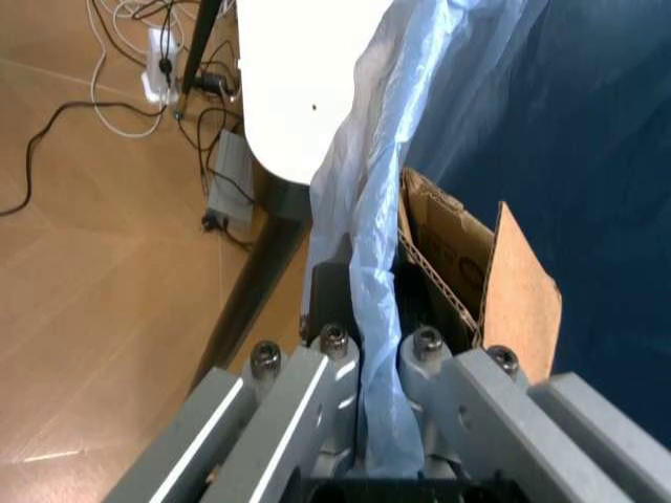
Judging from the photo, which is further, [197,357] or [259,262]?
[197,357]

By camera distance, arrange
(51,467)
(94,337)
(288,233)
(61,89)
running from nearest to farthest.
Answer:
(288,233) → (51,467) → (94,337) → (61,89)

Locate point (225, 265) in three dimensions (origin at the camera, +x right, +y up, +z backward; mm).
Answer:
(-321, -27, -999)

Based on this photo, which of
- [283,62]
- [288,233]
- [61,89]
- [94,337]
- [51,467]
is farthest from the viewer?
[61,89]

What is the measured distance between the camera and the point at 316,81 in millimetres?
222

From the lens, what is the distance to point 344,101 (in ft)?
0.751

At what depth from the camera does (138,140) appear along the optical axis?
101.0 centimetres

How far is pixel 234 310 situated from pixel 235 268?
0.580 meters

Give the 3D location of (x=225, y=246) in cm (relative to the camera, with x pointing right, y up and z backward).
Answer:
(-32.9, 1.5, -102.2)

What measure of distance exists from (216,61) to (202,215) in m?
0.520

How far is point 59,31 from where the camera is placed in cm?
101.6

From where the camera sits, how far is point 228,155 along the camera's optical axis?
1.089m

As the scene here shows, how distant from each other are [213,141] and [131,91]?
26.4cm

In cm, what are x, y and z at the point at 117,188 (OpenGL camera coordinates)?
(-59.8, 13.5, -92.6)

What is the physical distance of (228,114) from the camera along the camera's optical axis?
1.211 metres

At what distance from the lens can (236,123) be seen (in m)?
1.205

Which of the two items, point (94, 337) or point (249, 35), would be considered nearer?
point (249, 35)

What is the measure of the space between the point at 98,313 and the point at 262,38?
2.638 feet

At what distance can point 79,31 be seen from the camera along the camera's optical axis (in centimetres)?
104.7

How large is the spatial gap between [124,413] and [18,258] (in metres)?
0.359

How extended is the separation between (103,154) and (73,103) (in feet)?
0.482

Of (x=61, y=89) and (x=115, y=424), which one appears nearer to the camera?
(x=115, y=424)

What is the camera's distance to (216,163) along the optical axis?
105.6cm
